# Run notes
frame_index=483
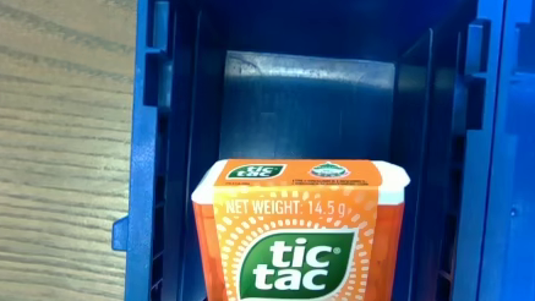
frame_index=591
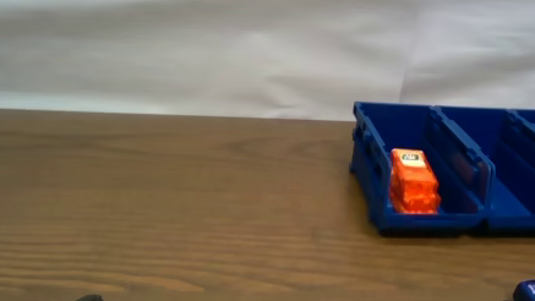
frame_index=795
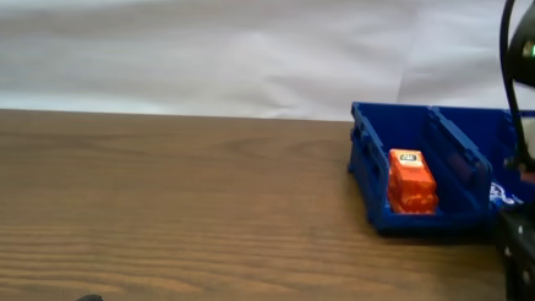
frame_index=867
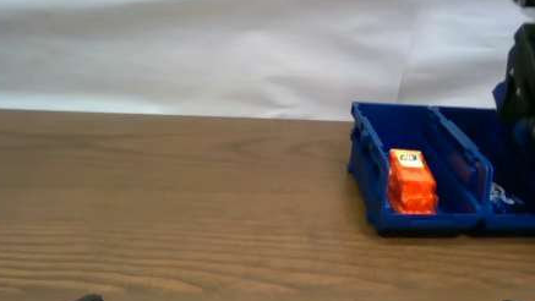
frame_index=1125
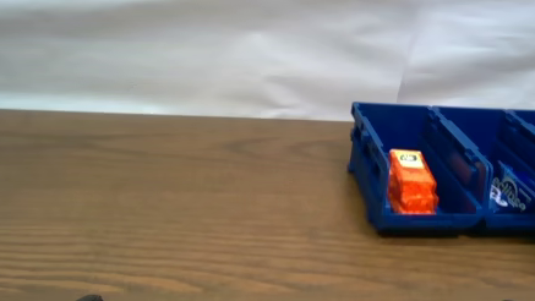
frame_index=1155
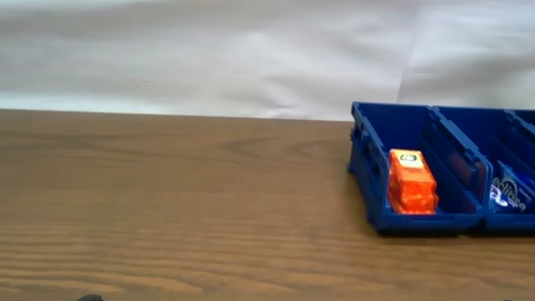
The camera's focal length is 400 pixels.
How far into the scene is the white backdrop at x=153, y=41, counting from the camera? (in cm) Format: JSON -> {"value_cm": 57.6}
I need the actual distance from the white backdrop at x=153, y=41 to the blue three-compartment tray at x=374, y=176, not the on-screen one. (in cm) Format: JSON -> {"value_cm": 37.0}
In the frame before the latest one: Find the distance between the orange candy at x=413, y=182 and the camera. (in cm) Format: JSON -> {"value_cm": 39.6}
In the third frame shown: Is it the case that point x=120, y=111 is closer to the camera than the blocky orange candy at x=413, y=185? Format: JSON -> {"value": false}
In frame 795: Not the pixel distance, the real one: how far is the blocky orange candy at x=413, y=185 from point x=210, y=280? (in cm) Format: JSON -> {"value_cm": 22.0}
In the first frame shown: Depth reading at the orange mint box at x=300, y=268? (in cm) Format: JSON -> {"value_cm": 7.1}
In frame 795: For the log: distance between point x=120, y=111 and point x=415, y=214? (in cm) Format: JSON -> {"value_cm": 46.6}
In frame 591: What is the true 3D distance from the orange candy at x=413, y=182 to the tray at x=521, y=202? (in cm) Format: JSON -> {"value_cm": 15.1}
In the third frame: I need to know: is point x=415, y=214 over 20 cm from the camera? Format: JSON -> {"value": true}
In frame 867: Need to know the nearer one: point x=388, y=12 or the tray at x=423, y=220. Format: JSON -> {"value": "tray at x=423, y=220"}
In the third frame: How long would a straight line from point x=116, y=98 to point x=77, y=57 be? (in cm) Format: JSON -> {"value_cm": 7.3}
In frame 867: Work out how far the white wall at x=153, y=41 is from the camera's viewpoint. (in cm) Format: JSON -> {"value_cm": 57.6}
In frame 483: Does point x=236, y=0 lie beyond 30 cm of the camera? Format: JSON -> {"value": false}
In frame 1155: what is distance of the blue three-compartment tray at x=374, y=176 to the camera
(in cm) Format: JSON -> {"value_cm": 38.8}
